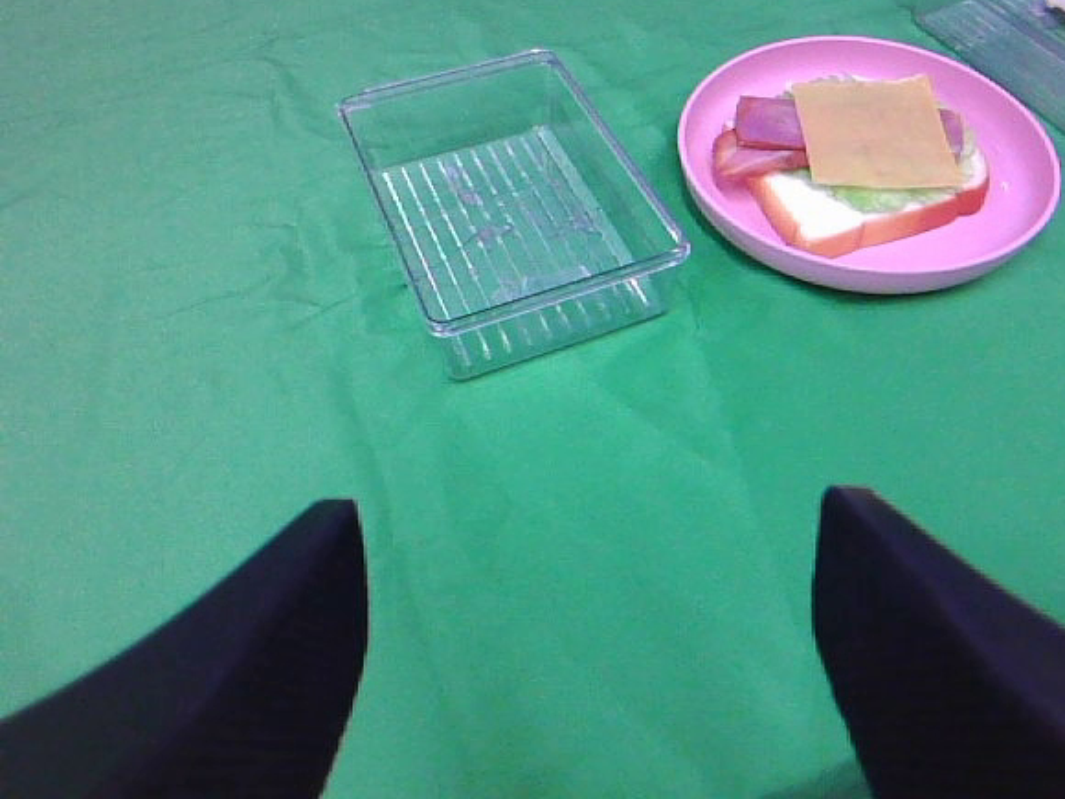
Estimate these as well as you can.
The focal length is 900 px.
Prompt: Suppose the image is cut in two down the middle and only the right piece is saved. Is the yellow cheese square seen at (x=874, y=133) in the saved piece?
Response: yes

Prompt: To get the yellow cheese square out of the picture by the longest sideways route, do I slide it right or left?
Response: left

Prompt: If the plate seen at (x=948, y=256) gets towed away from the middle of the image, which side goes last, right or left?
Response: left

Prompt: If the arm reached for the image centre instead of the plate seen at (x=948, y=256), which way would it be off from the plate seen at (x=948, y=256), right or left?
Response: left

